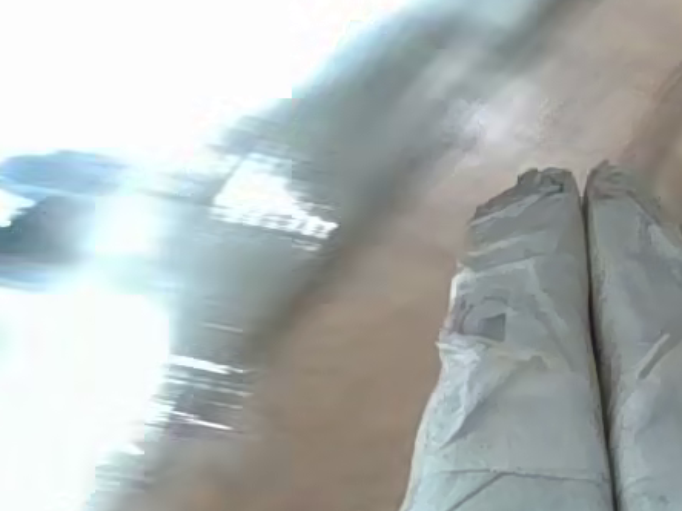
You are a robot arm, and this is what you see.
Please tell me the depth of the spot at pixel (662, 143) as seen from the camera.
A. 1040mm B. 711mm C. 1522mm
B
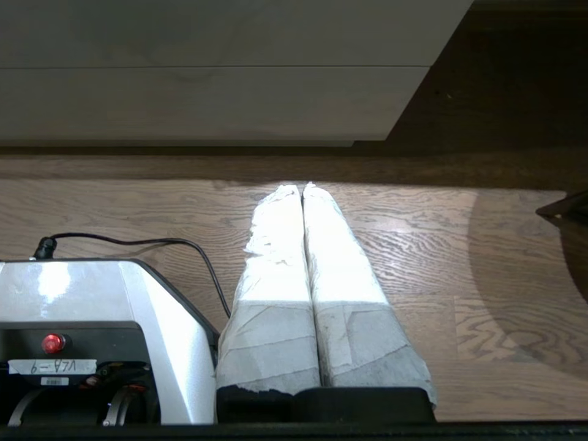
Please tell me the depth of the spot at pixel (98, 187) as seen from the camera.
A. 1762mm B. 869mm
B
